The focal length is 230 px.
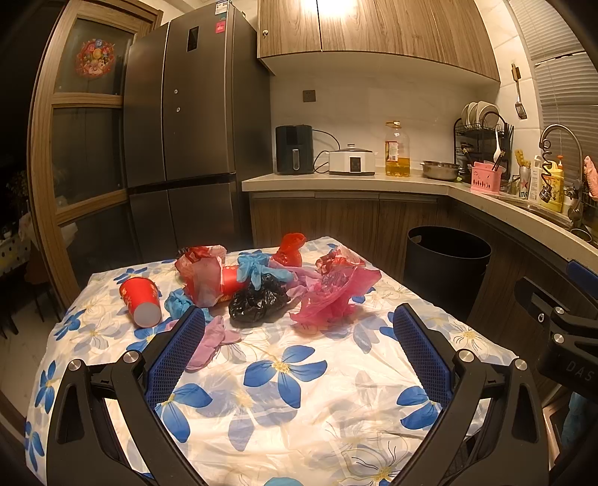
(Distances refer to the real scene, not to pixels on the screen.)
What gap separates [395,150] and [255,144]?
79.5 cm

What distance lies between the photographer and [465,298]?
0.393 meters

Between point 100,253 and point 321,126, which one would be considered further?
point 321,126

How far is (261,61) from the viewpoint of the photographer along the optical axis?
40.38 inches

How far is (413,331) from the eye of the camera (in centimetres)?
8.7

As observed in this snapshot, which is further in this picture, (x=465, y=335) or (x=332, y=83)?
(x=332, y=83)

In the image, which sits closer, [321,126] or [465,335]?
[465,335]

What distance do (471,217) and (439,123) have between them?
937 mm

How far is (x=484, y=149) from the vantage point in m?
1.033

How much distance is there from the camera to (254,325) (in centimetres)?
33.2

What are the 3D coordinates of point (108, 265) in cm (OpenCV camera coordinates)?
(-109.5, 12.3, 100.3)

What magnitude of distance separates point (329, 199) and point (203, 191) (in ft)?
1.859

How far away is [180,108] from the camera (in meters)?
0.820

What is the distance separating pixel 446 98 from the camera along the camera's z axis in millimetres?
1134

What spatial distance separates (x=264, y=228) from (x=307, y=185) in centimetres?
29.8

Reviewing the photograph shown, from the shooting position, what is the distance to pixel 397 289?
1.436 feet

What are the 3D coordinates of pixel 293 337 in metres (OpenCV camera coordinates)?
(-0.006, 0.131, 0.308)
